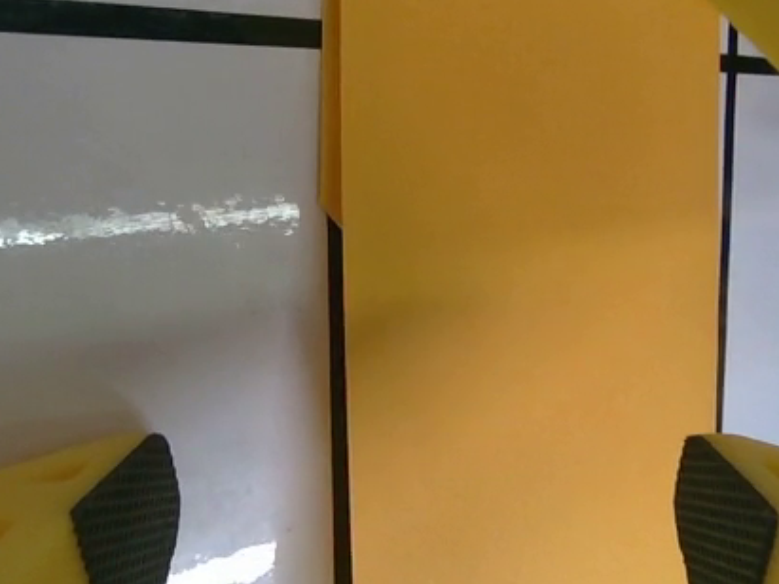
Quick one: lateral offset from the jaws to the orange-yellow sheet seen at [525, 122]? (in cm) Answer: Right: 1.7 centimeters
Teleop check: in the wrist view, should I jog up or down to line up with the orange-yellow sheet seen at [525, 122], and how far? (in cm) Answer: Up: 2.7 centimeters
How far away along the pointing direction is the orange-yellow sheet seen at [525, 122] from the gripper fingertips? (in cm) Answer: Roughly 5.1 centimeters
